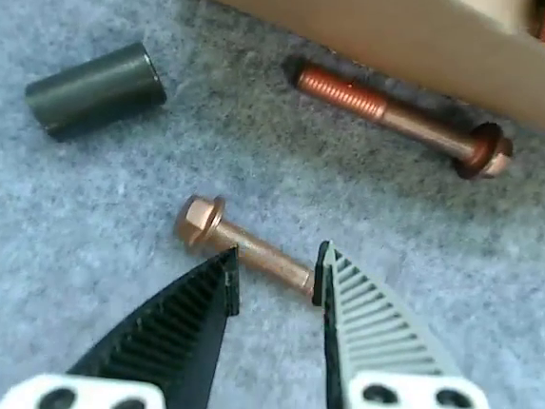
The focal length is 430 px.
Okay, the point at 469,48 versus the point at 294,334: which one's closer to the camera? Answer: The point at 469,48 is closer to the camera.
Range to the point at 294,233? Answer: Maybe 14.4 cm.
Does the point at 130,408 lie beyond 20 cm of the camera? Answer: no
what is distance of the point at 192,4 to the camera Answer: 12.9 cm.
